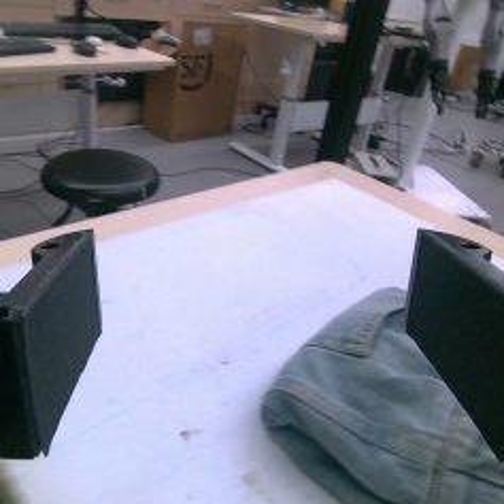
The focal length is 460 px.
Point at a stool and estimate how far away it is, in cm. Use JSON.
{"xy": [96, 177], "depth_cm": 116.8}
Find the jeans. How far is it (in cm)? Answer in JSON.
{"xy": [388, 400], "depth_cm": 28.7}
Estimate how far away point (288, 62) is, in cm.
228.1
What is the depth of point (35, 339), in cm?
7.4
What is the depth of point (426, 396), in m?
0.28
